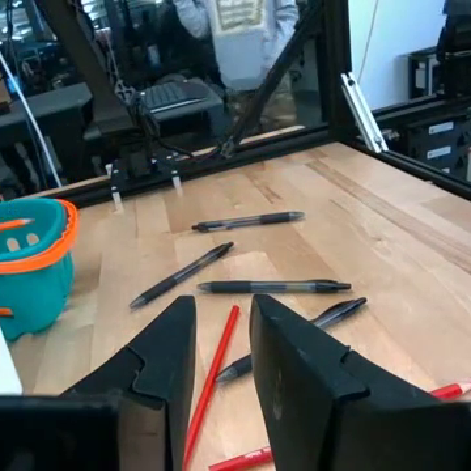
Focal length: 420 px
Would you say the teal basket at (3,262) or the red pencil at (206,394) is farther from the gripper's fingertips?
teal basket
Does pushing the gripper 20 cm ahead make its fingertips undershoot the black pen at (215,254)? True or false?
True
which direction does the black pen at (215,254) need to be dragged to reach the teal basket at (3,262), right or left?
left
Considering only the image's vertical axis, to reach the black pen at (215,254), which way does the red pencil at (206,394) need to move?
up
